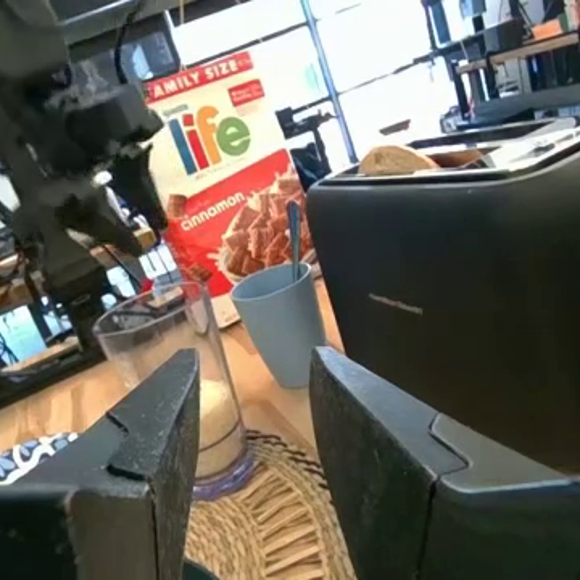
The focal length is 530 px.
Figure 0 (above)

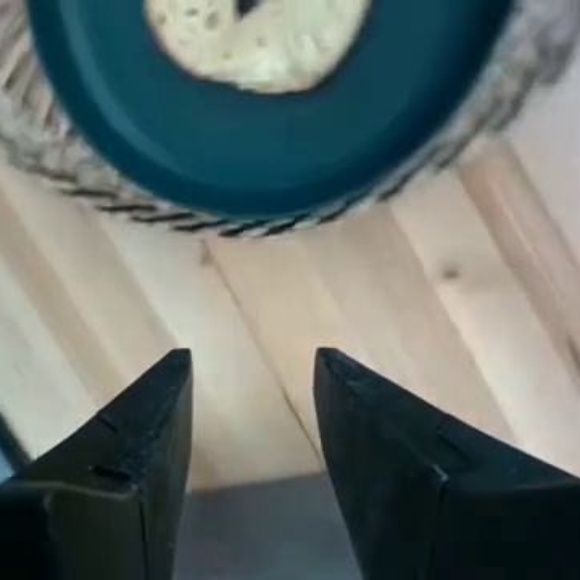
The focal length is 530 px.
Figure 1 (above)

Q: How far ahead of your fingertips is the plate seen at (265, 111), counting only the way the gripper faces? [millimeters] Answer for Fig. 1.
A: approximately 159mm
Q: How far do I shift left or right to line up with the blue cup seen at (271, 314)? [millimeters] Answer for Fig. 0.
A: right 36mm
